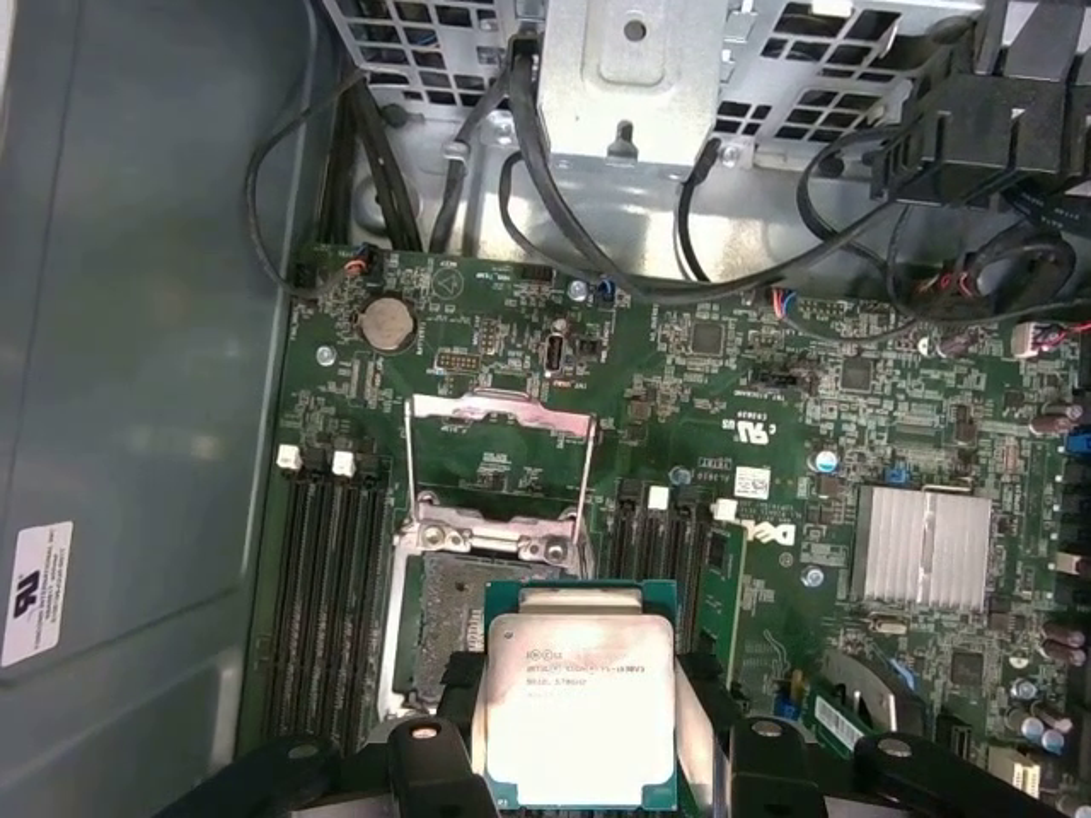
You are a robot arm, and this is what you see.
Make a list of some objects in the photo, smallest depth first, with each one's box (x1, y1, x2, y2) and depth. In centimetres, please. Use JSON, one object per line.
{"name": "metal CPU socket", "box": [484, 610, 675, 808], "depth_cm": 15.4}
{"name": "black cable", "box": [510, 55, 895, 305], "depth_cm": 19.4}
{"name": "black cable", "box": [244, 72, 365, 300], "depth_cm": 22.6}
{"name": "silver aluminum heat sink", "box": [852, 487, 992, 610], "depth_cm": 24.5}
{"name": "black cable", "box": [796, 126, 902, 276], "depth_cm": 24.8}
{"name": "black memory slot", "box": [673, 489, 713, 651], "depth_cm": 25.2}
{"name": "black memory slot", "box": [341, 469, 385, 753], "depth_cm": 25.5}
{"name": "green computer motherboard", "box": [240, 254, 1079, 765], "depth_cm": 25.8}
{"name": "black cable", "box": [675, 138, 721, 283], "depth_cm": 26.5}
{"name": "black cable", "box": [348, 84, 423, 252], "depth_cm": 27.6}
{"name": "black cable", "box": [428, 70, 508, 254], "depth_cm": 27.7}

